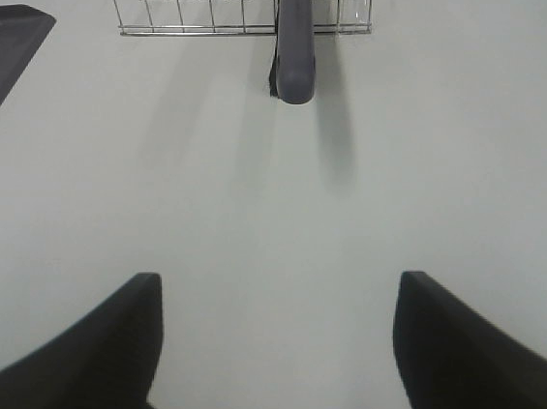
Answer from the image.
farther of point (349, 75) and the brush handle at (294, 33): point (349, 75)
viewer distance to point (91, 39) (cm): 57.9
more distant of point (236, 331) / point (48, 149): point (48, 149)
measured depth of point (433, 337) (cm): 9.8
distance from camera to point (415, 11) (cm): 58.8
